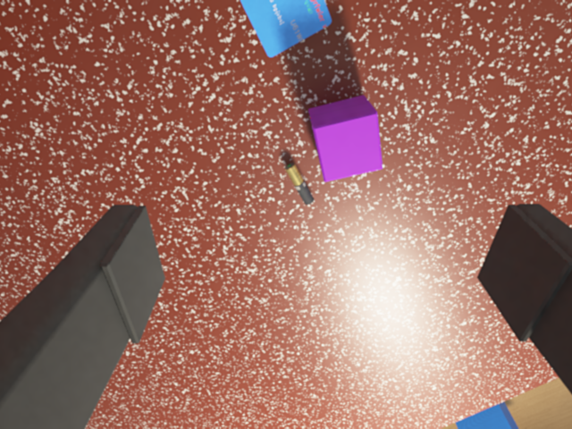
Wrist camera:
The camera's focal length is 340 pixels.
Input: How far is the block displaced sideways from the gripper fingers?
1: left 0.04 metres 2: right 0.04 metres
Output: 2
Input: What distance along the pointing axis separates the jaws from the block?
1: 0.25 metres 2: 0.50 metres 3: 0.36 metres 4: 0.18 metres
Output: 4
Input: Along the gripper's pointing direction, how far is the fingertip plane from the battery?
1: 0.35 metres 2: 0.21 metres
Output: 2
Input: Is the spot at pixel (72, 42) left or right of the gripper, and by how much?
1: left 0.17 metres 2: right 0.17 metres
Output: 1
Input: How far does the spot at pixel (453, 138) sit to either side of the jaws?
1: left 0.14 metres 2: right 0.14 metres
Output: 2
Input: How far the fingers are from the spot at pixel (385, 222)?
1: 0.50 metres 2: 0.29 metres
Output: 2
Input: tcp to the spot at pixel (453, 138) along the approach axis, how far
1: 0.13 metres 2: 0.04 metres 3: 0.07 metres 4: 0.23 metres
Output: 4
